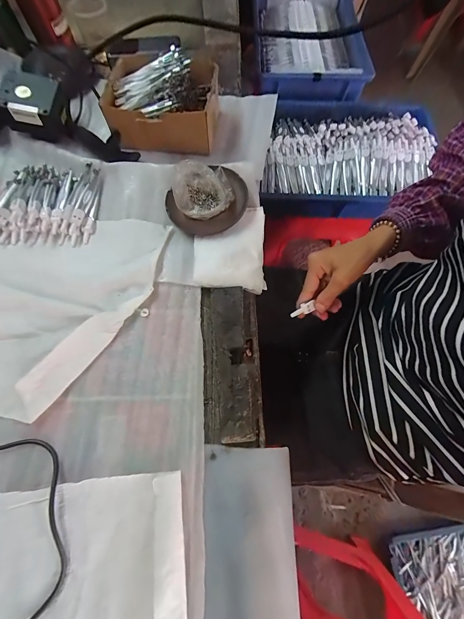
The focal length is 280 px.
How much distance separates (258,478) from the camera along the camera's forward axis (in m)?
0.293

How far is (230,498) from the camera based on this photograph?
0.929 ft

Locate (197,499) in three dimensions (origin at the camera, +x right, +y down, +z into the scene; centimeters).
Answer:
(-3.4, 18.8, 28.0)

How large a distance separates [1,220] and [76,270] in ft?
0.387

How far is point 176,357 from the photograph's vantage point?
34.2cm

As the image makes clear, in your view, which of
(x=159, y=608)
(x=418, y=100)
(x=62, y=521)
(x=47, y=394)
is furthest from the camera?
(x=418, y=100)

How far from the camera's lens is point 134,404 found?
32.1cm

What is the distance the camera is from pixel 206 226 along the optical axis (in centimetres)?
40.3

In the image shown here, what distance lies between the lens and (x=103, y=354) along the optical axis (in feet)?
1.112

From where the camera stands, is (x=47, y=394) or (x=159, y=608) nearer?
(x=159, y=608)

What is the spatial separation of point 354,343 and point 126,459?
1.071 ft

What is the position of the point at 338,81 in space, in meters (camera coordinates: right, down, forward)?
(0.259, -0.556, 0.694)

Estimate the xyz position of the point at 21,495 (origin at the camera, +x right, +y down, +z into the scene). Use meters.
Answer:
(-0.209, 0.184, 0.281)

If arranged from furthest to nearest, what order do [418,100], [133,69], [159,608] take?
[418,100]
[133,69]
[159,608]

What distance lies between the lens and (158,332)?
1.160 ft

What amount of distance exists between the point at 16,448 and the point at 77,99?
0.525 meters

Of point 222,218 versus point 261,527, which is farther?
point 222,218

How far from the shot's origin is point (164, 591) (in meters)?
0.248

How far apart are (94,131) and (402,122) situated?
1.898 ft

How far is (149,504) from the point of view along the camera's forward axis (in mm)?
279

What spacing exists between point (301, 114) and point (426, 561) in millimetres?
1146

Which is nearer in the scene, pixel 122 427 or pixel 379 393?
pixel 122 427

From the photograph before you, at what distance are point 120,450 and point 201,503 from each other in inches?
3.92
